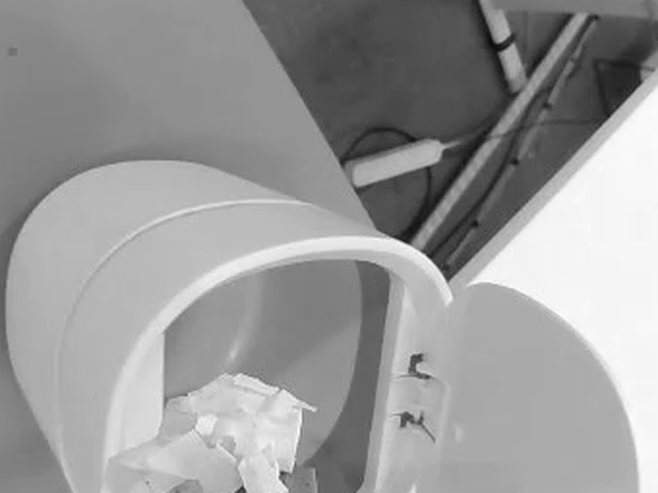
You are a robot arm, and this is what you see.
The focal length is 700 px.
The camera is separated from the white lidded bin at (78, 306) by 20.2 cm.
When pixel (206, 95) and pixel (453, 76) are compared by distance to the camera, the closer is pixel (206, 95).
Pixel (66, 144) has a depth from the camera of 27.9 cm.
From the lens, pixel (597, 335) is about 60.0 cm away.
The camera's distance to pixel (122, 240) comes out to 21.2 cm.
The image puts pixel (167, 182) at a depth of 25.1 cm.
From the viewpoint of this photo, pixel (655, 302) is 65.5 cm away.
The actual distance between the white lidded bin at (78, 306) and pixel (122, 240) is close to 2.5 cm.
